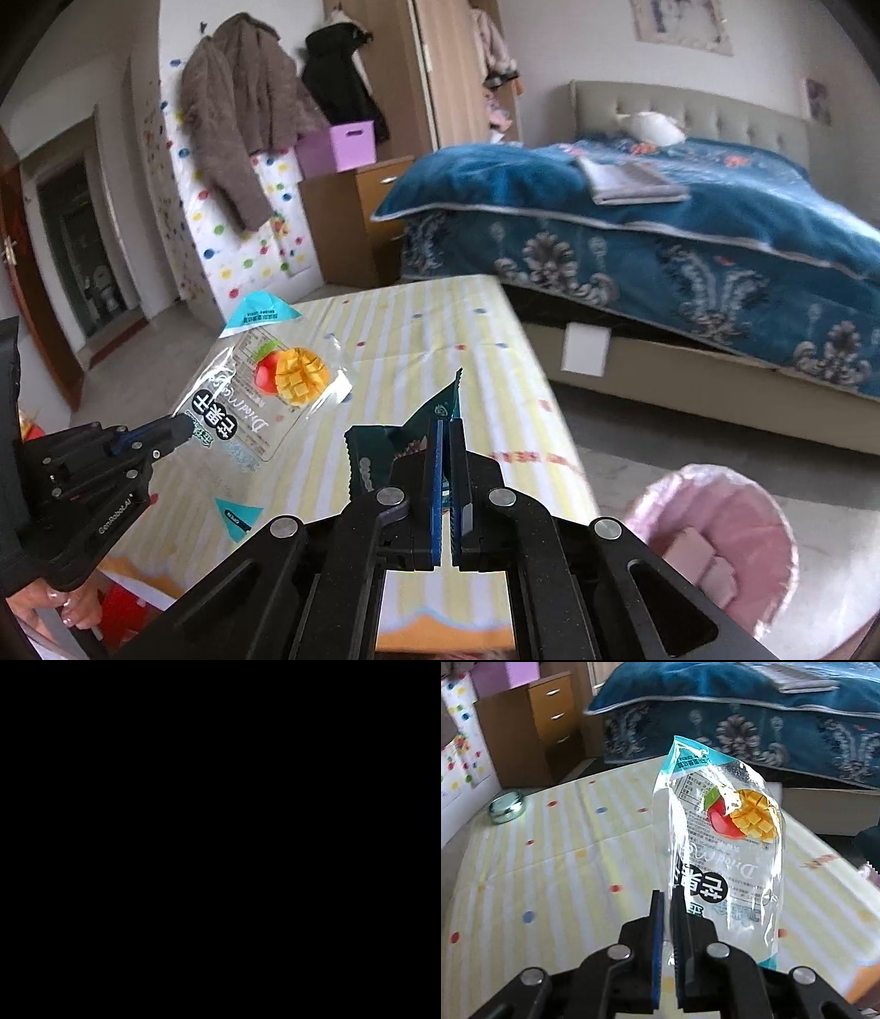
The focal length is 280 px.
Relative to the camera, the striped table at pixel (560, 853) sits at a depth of 32 centimetres.
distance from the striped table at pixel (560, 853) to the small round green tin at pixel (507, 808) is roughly 16 centimetres
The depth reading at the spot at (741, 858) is 15 centimetres.
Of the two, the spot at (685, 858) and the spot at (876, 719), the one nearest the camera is the spot at (685, 858).
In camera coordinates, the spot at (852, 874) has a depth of 24 centimetres.
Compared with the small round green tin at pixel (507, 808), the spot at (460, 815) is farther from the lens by 84 centimetres.
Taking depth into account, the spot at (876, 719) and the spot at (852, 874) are 47 centimetres apart.
